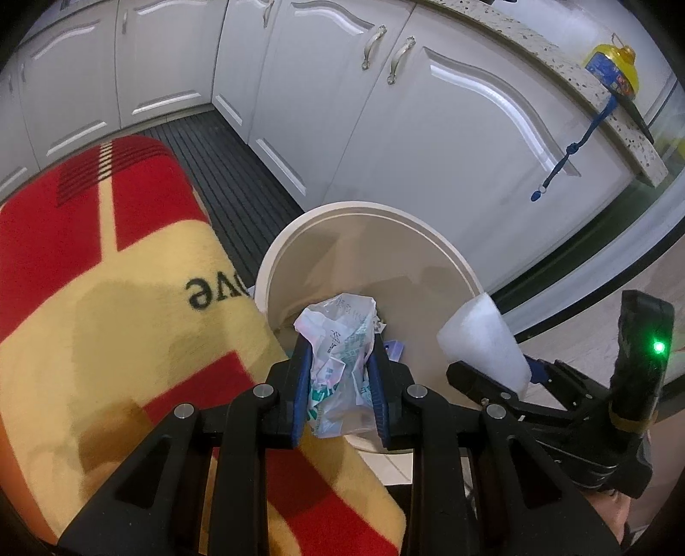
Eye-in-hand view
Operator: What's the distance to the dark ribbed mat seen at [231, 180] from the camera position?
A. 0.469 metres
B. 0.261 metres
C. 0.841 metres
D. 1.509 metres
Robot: C.
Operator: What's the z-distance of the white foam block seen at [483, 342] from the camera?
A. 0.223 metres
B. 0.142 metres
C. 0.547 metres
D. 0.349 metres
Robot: B.
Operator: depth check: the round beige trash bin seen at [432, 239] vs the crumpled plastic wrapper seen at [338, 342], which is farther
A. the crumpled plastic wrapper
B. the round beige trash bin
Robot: B.
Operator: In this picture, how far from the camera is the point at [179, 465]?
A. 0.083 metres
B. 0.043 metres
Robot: B.
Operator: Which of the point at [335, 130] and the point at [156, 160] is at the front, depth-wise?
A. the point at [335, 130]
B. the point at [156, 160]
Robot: B.
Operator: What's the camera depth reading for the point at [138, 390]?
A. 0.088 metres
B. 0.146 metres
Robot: A.
